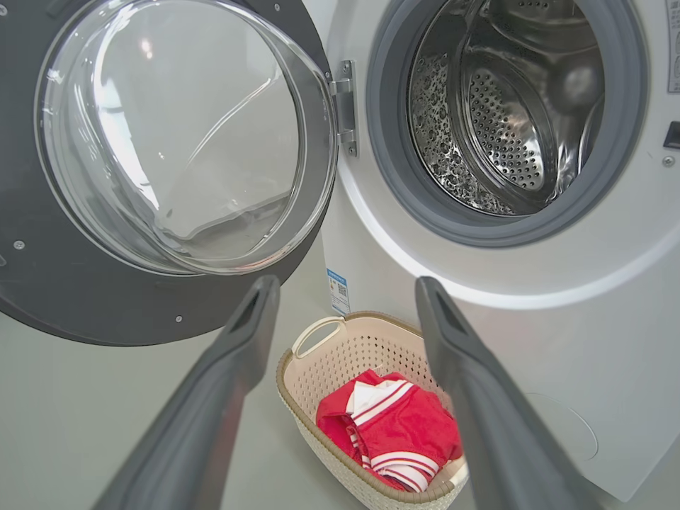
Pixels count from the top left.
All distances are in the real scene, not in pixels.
| point column 591, row 227–point column 30, row 123 distance | 20 inches |
| point column 615, row 244–point column 55, row 135 distance | 20 inches |
| point column 78, row 27–point column 127, row 132 distance | 3 inches |
| nearer the camera, point column 55, row 135 or point column 591, row 227 | point column 55, row 135 |
| point column 615, row 244 camera depth | 13 inches |
| range to point column 78, row 27 | 11 inches |
